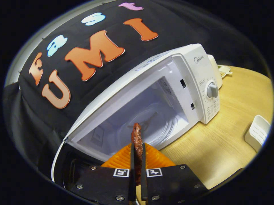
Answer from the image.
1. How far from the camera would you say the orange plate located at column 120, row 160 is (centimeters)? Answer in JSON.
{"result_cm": 8.4}
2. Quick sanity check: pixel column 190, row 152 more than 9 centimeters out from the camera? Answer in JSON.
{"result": true}
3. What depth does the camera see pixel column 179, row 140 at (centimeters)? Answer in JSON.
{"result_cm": 26.2}
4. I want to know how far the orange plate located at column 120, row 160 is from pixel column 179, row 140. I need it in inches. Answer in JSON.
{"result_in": 9.7}
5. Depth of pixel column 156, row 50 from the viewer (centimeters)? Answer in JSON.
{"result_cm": 57.3}
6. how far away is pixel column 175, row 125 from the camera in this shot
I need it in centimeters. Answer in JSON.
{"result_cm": 27.1}
